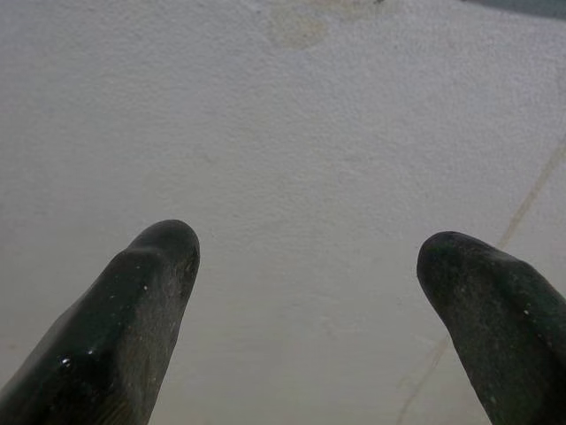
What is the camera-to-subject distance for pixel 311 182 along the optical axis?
0.983ft

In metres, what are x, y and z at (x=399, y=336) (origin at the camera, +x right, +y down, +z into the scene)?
(0.130, 0.146, 0.420)

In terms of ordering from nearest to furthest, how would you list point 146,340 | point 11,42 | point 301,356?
point 146,340
point 11,42
point 301,356

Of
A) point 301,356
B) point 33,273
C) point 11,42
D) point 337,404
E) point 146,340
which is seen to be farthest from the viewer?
point 337,404

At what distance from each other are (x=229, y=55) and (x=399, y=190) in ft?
0.562

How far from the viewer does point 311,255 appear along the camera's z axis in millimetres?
347

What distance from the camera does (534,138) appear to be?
0.276m

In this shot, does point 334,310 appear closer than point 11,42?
No

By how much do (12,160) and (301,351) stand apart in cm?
35.2

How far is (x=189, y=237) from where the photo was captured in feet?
0.324

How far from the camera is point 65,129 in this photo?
0.894 ft

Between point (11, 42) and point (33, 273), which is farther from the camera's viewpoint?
point (33, 273)

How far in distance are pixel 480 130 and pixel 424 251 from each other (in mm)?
216

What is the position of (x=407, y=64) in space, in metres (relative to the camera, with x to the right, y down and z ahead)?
(0.081, -0.100, 0.244)

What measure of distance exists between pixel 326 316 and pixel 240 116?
0.799 ft

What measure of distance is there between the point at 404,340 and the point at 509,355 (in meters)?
0.392

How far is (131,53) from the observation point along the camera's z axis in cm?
24.1

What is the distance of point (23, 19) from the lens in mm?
229

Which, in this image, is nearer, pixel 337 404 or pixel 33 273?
pixel 33 273

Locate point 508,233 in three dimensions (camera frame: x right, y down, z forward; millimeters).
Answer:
(204, 20, 331)

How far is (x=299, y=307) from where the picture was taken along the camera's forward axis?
1.286ft

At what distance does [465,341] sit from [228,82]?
22.3cm

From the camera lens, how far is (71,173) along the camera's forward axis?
0.294m
